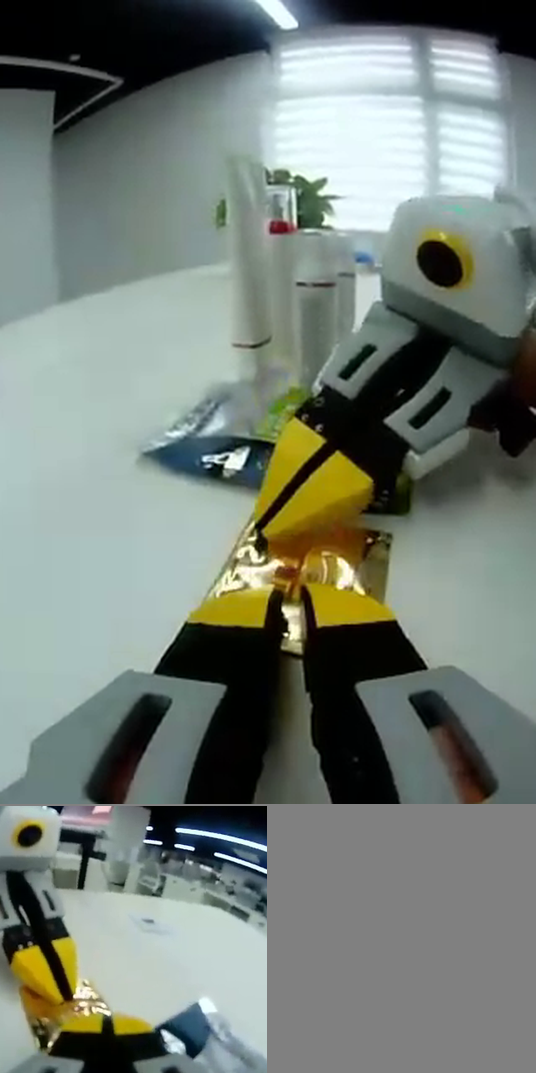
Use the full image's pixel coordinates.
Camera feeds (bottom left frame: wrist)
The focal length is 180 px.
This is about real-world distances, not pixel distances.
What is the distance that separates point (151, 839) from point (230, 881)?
264.9 centimetres

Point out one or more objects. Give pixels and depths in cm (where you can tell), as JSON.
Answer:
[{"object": "gold packet", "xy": [84, 994], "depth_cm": 13.9}, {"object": "blue sachet", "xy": [189, 1028], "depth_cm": 12.9}, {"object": "clear packet", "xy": [238, 1056]}]

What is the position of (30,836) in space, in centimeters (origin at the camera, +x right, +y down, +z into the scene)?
(-7.9, -8.3, 10.6)

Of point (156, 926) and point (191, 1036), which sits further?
point (156, 926)

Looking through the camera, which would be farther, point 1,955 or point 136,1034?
point 1,955

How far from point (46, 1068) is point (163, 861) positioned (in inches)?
209.05

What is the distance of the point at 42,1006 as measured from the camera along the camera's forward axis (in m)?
0.112

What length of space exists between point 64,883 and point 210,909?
1.533m

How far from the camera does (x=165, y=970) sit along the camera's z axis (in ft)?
0.687

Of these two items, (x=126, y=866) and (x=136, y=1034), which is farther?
(x=126, y=866)

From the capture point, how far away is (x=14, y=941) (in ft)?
0.346

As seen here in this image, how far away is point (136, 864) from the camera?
137.15 inches

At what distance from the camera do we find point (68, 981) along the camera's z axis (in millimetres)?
126

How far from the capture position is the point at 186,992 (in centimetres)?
17.9

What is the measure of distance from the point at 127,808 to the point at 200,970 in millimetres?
4887

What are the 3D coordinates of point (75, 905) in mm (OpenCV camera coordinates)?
(-115, -69, 339)

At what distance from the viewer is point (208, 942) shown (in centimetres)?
34.7

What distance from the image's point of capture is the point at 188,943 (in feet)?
1.008
